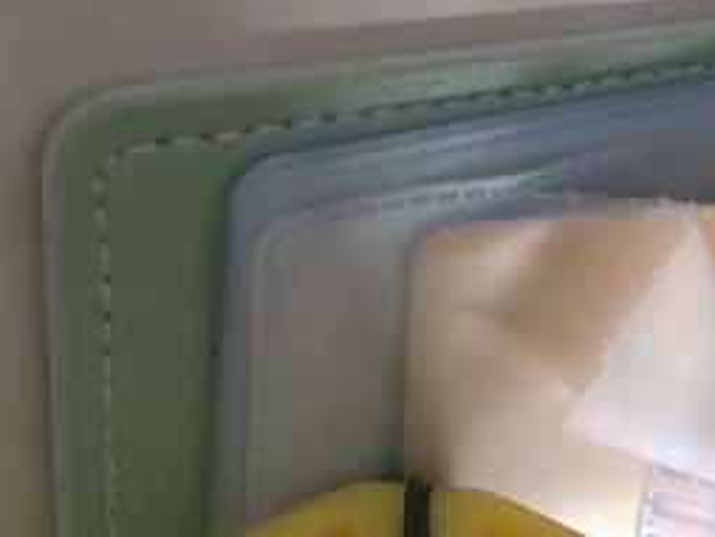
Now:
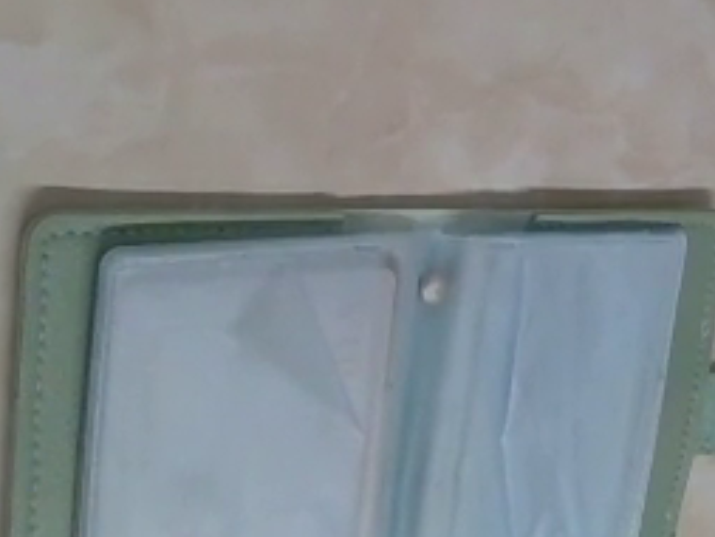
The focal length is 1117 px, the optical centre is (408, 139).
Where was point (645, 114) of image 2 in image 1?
out of view
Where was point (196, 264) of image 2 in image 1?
[451, 163]
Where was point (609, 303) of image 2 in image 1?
out of view
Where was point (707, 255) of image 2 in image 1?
out of view
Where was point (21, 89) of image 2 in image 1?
out of view
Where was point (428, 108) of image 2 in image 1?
out of view
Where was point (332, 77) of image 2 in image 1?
out of view
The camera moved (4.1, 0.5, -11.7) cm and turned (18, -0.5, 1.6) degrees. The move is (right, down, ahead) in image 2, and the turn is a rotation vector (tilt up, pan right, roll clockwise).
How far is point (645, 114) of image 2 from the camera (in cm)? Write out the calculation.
Match in image 1: out of view, so can't triangulate
Depth ≈ 24.7 cm
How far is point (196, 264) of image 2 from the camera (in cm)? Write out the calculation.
Match in image 1: (451, 163)
Lens distortion: small
Without the rotation = (451, 163) rotated by (-18, 0.5, -1.6) degrees = (469, 527)
Shift in x = 469 − 196 = 273 px
Pixels from centre = 469 − 408 = 61 px
Depth = (focal length × move right − pixels from centre × move ahead) ÷ shift = (1117 × 4.1 − 61 × (-11.7)) ÷ 273 = (4579.7 − (-713.7)) ÷ 273 = 5293.4 ÷ 273 = 19.4 cm
